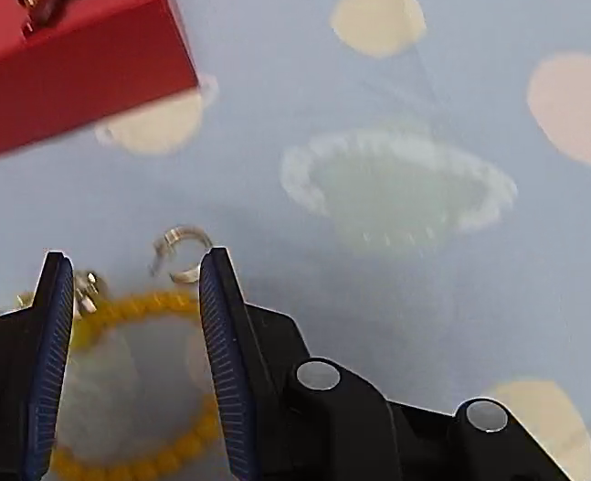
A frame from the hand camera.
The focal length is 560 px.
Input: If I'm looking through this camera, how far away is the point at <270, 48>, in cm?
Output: 19.6 cm.
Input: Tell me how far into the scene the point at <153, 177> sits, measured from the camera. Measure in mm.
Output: 182 mm.
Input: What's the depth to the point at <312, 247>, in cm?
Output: 17.0 cm.
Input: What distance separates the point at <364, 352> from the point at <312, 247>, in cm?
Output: 3.5 cm.
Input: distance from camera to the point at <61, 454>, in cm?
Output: 15.2 cm.
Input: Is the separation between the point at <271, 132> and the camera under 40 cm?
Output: Yes.
